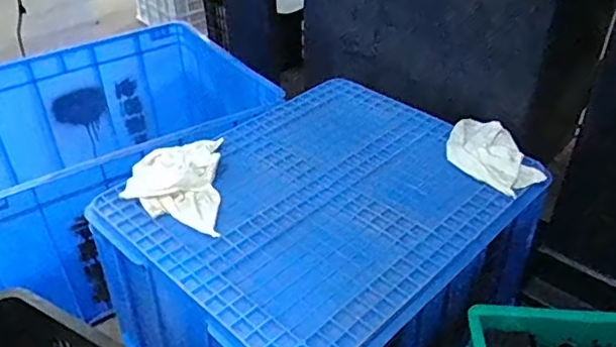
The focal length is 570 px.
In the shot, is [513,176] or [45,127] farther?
[45,127]

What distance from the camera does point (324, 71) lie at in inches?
46.47

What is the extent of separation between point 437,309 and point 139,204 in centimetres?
43.5

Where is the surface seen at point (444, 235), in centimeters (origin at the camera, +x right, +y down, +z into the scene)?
(17.8, 8.1, 73.6)

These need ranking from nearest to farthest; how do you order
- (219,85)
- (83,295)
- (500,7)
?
(500,7) < (83,295) < (219,85)

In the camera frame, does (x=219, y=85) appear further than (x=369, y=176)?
Yes

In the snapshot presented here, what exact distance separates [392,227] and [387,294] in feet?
0.380

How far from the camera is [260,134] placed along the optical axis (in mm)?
936

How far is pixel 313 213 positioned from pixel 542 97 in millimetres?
424

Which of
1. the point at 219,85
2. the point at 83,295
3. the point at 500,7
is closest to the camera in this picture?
the point at 500,7

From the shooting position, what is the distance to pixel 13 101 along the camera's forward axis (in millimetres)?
1217

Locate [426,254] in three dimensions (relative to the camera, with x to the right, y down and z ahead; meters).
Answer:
(0.149, 0.102, 0.711)

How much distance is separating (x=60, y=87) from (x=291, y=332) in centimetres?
90.3

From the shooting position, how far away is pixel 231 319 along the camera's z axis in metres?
0.641

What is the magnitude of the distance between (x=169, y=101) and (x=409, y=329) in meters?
0.900

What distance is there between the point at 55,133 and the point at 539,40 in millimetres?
1043

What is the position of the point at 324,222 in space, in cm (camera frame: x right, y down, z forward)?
(2.3, 6.7, 77.4)

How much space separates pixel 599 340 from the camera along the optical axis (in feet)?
2.143

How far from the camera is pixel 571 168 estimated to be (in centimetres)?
107.8

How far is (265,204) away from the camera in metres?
0.807

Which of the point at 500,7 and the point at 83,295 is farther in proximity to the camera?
the point at 83,295

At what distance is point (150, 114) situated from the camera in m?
1.393

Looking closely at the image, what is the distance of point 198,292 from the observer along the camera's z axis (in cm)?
67.6
